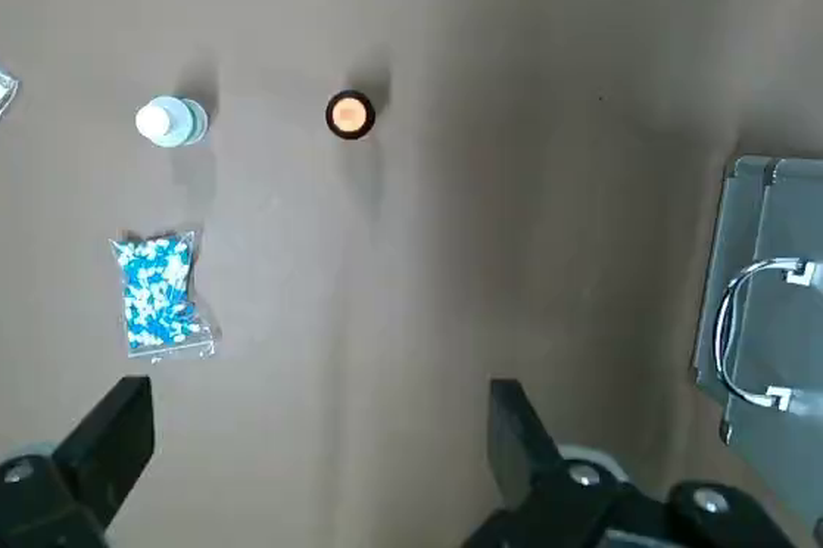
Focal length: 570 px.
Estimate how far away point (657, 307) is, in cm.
60.6
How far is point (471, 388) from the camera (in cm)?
62.0
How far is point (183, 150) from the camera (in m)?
0.596
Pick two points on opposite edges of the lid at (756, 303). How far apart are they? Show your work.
True size ≈ 28.0 cm
Opposite edges: (756, 155), (756, 470)
Size in the image = 470 − 155 = 315 px
